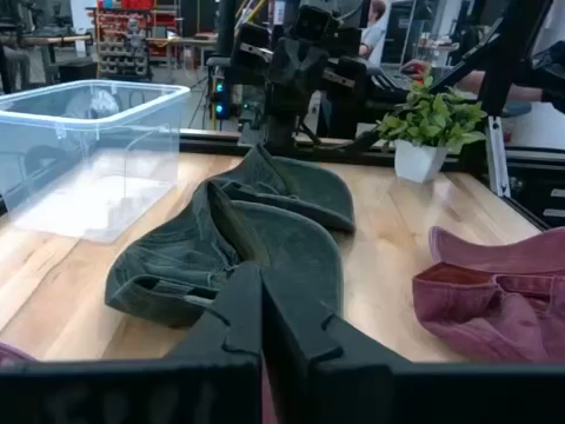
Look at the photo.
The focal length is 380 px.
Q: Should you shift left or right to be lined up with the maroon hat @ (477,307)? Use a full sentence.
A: The side of the gripper that the maroon hat @ (477,307) is on is the right.
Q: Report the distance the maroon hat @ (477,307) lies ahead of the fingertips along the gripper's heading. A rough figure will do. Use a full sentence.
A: The forward offset of the maroon hat @ (477,307) from the gripper's fingertips along the approach axis is 21 centimeters.
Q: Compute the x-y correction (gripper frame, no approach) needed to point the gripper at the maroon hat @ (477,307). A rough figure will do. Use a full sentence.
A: To line the gripper up with the maroon hat @ (477,307) in its own frame, it should move 23 centimeters to the right and 15 centimeters down.
